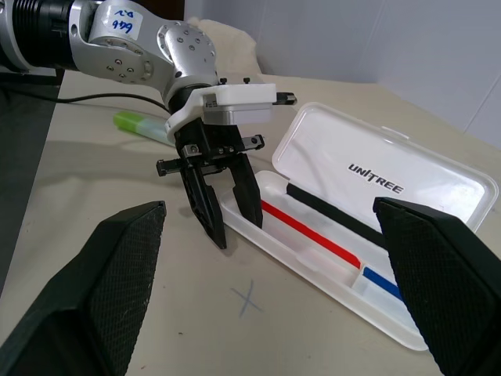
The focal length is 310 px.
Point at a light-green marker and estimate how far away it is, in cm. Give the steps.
Pixel: (139, 124)
Opposite edges: (142, 135), (149, 115)
Apparent size = sqrt((149 - 142)^2 + (135 - 115)^2) = 21 px
Physical size: about 2.7 cm
Depth = focal length * physical size / apparent size = 310 * 2.7 / 21 = 39.9 cm
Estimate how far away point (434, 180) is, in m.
0.260
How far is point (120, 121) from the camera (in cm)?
37.8
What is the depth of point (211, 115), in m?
0.218
